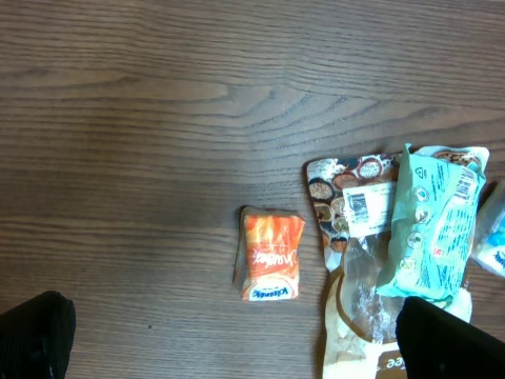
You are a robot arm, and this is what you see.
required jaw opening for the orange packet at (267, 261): 4.8 centimeters
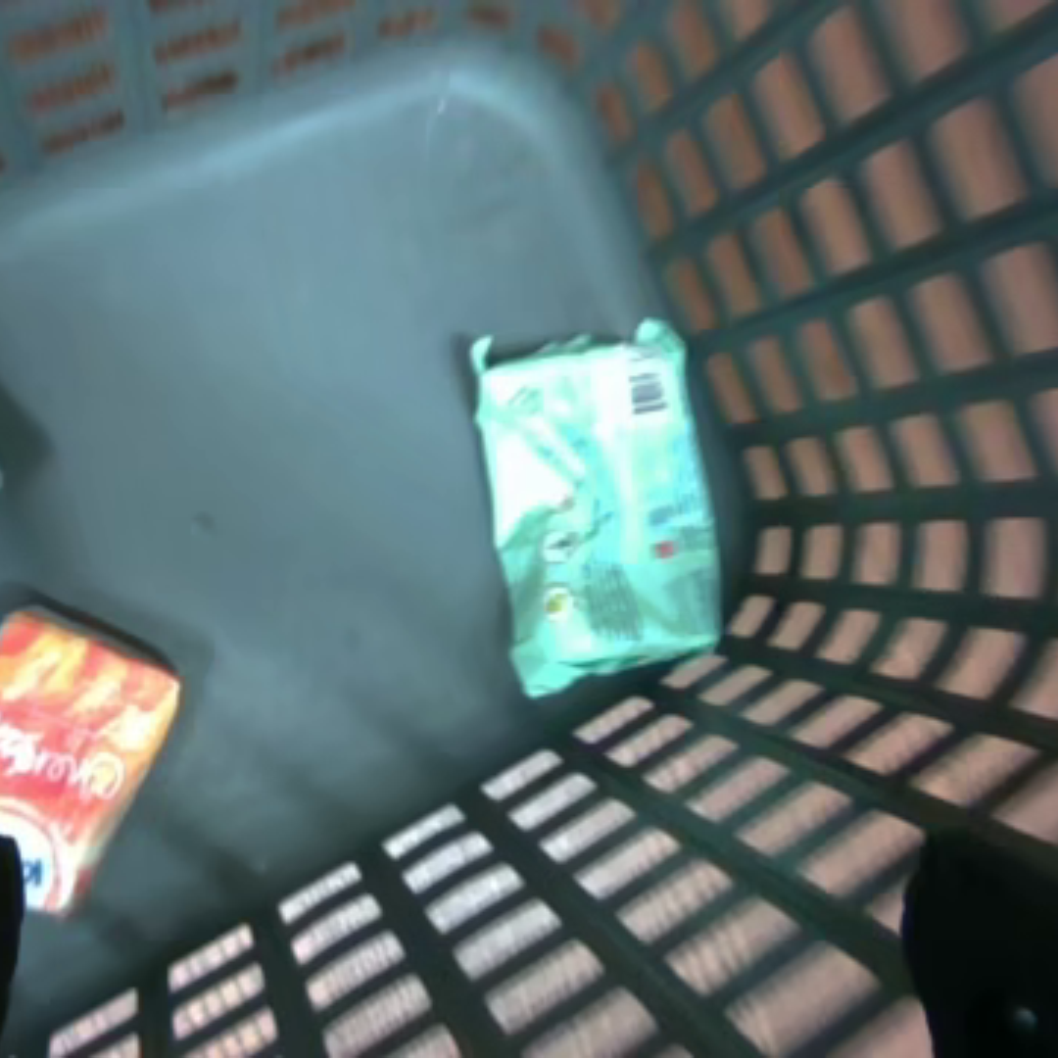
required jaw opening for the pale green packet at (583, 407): 7.3 centimeters
